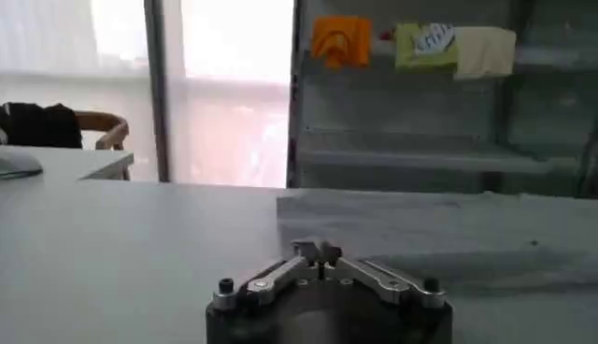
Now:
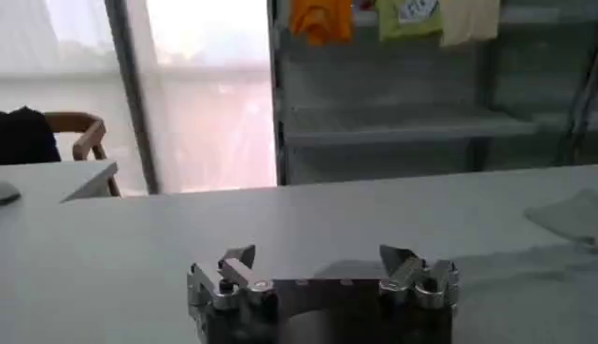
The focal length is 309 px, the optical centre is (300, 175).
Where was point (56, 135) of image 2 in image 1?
[83, 131]
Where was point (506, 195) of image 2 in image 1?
[505, 216]
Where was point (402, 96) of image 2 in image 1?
[416, 127]
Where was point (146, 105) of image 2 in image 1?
[169, 113]
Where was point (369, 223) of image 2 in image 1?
[365, 225]
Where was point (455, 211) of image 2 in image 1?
[451, 224]
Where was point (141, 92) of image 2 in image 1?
[166, 100]
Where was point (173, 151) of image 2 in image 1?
[188, 160]
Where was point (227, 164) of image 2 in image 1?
[239, 178]
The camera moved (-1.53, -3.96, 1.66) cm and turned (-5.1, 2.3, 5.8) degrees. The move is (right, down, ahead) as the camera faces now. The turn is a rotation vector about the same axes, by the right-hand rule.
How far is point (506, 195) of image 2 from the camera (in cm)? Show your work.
Match in image 1: (505, 216)
Lens distortion: small
With the camera's turn undone = (505, 216) rotated by (5.1, -2.3, -5.8) degrees = (488, 168)
Shift in y = 168 - 195 = -27 px
Pixels from centre = 168 - 175 = -7 px
Depth = (focal length * move down - pixels from centre * move ahead) / shift = (309 * (-3.96) - (-7) * 1.66) / (-27) = (-1223.64 - (-11.62)) / (-27) = -1212.02 / (-27) = 44.9 cm
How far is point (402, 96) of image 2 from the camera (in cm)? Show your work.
Match in image 1: (416, 127)
Lens distortion: small
With the camera's turn undone = (416, 127) rotated by (5.1, -2.3, -5.8) degrees = (397, 88)
Shift in y = 88 - 96 = -8 px, too small to triangulate
Estimated depth ≈ 137.7 cm
